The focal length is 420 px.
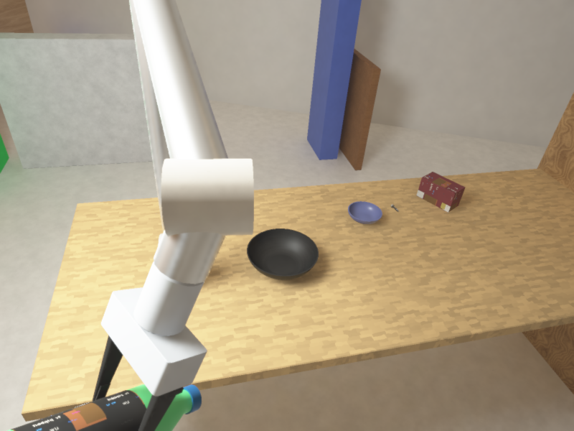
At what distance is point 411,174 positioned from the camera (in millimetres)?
2755

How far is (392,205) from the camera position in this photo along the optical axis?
1.299m

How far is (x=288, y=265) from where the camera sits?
3.475ft

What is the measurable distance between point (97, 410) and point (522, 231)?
4.051 feet

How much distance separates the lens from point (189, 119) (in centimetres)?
36.4

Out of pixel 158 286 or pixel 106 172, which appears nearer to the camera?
pixel 158 286

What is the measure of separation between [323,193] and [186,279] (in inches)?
40.44

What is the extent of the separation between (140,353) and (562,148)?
5.288 ft

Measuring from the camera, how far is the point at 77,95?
2331 millimetres

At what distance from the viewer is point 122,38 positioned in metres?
2.238

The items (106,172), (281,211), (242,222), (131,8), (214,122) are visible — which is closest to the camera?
(242,222)

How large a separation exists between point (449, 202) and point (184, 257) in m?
1.116

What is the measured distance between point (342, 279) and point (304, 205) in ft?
1.048

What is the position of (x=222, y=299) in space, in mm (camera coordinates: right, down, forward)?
(-149, 192, 960)

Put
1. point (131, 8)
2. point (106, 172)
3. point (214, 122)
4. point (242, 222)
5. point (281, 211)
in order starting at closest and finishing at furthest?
1. point (242, 222)
2. point (214, 122)
3. point (131, 8)
4. point (281, 211)
5. point (106, 172)

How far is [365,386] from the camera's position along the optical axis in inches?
59.05

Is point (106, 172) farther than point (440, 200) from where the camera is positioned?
Yes

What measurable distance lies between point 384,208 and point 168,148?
3.338ft

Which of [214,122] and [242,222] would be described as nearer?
[242,222]

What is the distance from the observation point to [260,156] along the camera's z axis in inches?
110.92

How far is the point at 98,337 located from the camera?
0.856m

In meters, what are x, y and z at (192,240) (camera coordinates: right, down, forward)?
(-0.075, 0.020, 0.334)

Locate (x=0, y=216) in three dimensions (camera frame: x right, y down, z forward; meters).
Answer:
(-1.459, 0.005, 2.133)
